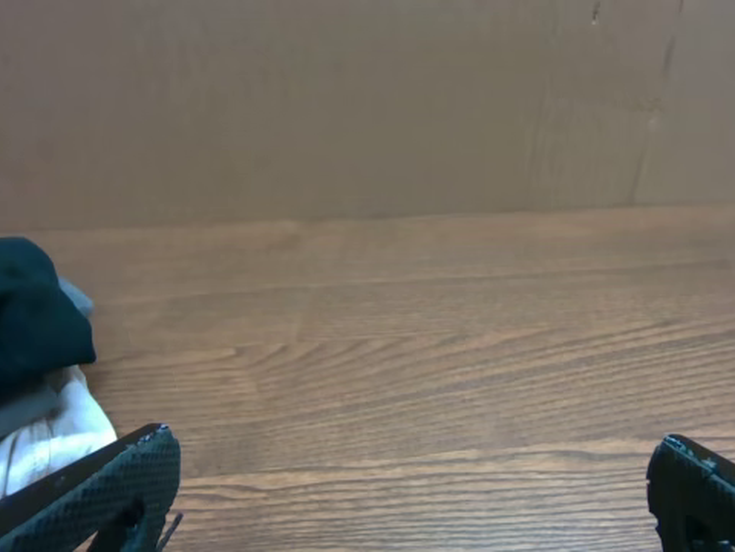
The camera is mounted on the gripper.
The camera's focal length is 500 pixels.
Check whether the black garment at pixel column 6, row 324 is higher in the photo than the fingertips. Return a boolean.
True
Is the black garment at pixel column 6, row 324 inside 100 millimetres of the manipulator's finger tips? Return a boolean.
False
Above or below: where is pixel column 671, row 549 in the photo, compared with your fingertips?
Below
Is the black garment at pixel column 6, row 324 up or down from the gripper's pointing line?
Down
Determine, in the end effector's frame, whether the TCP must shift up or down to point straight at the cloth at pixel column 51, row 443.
Down
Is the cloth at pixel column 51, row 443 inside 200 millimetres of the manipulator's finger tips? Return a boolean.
False
